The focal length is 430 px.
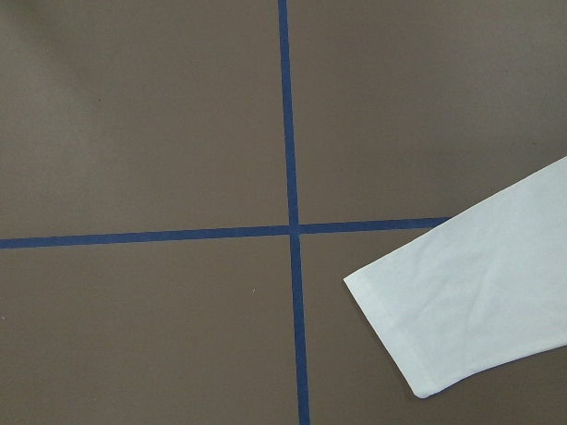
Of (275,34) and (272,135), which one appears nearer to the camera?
(272,135)

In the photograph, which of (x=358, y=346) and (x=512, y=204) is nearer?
(x=358, y=346)

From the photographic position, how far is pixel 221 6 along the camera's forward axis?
50.6cm

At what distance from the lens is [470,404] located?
388 millimetres

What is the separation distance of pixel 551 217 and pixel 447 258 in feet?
0.377

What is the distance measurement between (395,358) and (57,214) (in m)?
0.367

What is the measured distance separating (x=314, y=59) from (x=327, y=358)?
320 millimetres

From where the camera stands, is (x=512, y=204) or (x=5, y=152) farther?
(x=5, y=152)

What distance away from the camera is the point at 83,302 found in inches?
16.56

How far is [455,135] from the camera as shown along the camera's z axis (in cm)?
45.6

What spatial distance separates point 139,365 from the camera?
1.325 feet

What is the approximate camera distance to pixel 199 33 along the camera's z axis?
0.497 meters

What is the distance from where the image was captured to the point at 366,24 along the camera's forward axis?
0.495 metres

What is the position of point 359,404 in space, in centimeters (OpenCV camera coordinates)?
(7.0, 17.5, 39.1)

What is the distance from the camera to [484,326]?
0.405m

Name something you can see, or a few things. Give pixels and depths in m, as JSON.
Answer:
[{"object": "blue tape lines", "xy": [286, 113], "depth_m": 0.468}]

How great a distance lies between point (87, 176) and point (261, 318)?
0.238m

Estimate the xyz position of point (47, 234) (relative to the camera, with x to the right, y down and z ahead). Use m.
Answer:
(-0.243, 0.022, 0.440)
